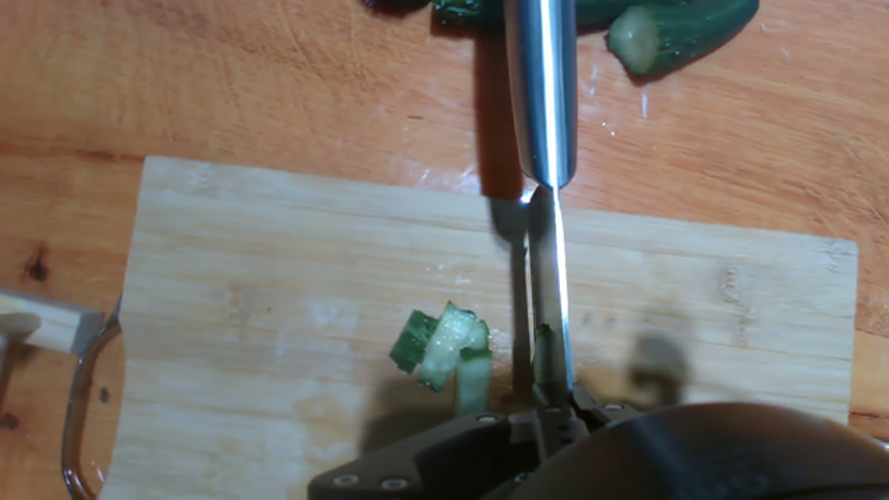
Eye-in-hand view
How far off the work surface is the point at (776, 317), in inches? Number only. 0.6
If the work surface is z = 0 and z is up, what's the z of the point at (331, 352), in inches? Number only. 0.6
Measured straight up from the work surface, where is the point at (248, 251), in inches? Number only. 0.6
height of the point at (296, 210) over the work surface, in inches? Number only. 0.6
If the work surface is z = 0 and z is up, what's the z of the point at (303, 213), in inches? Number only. 0.6
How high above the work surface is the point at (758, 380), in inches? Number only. 0.6
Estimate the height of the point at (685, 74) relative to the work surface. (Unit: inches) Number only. 0.0
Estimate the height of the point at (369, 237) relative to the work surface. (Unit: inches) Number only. 0.6
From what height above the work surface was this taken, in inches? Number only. 12.0
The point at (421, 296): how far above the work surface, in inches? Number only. 0.6
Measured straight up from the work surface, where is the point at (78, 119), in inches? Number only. 0.0
